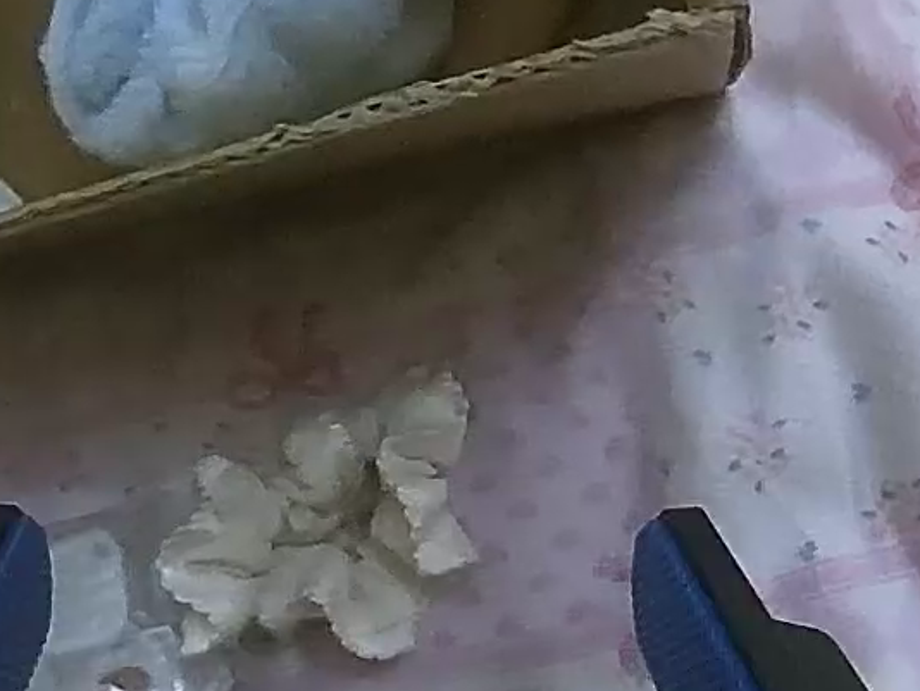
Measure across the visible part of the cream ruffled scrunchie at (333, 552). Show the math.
True span ~ 4.8 cm
Edge pixels: (166, 599), (453, 503)
Span in the image = sqrt((453 - 166)**2 + (599 - 503)**2) = 303 px
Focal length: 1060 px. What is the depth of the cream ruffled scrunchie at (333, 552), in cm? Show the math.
Depth = focal length * true span / span in the image = 1060 * 4.8 / 303 = 16.8 cm
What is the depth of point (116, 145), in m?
0.186
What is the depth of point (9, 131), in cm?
24.6
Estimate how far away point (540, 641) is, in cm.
16.6
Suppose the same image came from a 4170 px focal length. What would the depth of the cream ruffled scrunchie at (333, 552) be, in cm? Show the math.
Depth = focal length * true span / span in the image = 4170 * 4.8 / 303 = 66.1 cm
